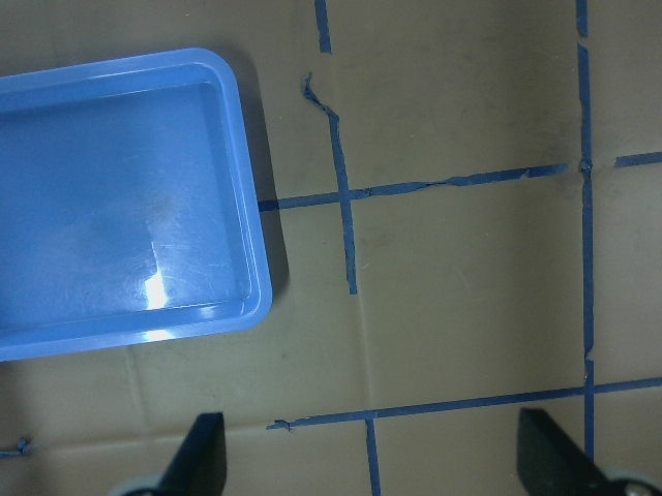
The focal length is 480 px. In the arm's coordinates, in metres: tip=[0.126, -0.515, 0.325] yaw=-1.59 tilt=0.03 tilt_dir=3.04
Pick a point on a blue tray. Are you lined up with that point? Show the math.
Blue tray: at (131, 243)
Going straight down, the gripper lands at: (348, 262)
Gap right in the image: about -0.217 m
Gap up in the image: about 0.026 m
Image right, in the arm's axes = (cos(yaw), sin(yaw)) = (cos(-1.59), sin(-1.59)) = (-0.019, -1.000)
Image up, in the arm's axes = (-sin(yaw), cos(yaw)) = (1.000, -0.019)
Move = gap right * image right + gap up * image up = -0.217 * (-0.019, -1.000) + 0.026 * (1.000, -0.019) = (0.030, 0.217) m
New position = tip + move = (0.126, -0.515) + (0.030, 0.217) = (0.156, -0.298) m
Distance to move = sqrt(0.030^2 + 0.217^2) = 0.219 m
Lined up (within 0.02 m)? 0.219 >= 0.02, so no
